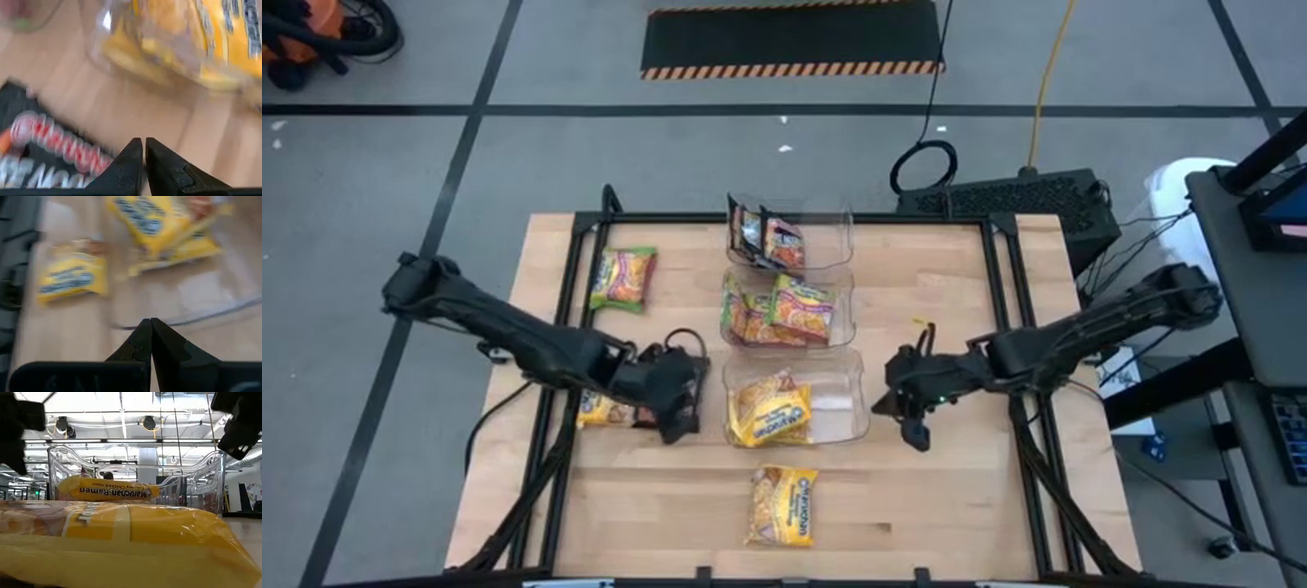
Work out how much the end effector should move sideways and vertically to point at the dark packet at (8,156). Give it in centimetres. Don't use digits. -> left: ten centimetres; down: two centimetres
